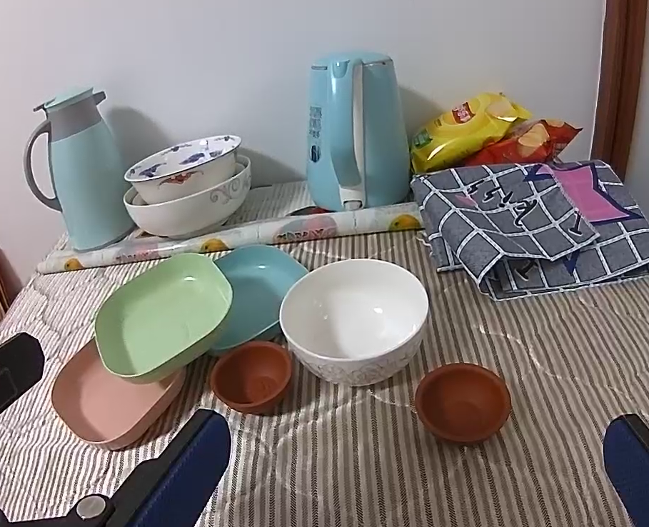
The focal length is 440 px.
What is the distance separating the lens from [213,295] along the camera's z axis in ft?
1.365

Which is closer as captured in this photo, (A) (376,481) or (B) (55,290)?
(A) (376,481)

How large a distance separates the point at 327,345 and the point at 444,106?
0.453m

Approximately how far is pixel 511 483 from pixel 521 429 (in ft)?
0.161

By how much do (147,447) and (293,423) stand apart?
13.3 cm

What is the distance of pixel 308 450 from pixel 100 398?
22.6 cm

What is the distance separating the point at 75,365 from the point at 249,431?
217 millimetres

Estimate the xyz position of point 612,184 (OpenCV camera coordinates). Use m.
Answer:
(0.353, -0.106, 0.456)

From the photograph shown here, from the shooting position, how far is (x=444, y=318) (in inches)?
16.13

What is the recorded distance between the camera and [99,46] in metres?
0.601

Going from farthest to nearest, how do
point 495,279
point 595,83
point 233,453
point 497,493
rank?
point 595,83
point 495,279
point 233,453
point 497,493

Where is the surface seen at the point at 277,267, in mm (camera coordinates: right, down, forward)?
(-53, 4, 490)

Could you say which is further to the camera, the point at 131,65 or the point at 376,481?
the point at 131,65

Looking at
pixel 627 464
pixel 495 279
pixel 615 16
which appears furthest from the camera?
pixel 615 16

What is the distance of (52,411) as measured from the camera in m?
0.384

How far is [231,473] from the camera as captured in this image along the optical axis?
1.015 feet

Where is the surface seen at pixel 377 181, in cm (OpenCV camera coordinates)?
(6.6, -10.5, 55.4)

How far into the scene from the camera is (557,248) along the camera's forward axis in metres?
0.425

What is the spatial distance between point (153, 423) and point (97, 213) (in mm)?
391

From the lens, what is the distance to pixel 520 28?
0.566 metres

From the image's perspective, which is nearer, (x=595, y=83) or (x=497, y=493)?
(x=497, y=493)

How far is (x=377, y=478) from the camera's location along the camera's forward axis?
0.287 metres

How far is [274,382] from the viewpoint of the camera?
14.56 inches
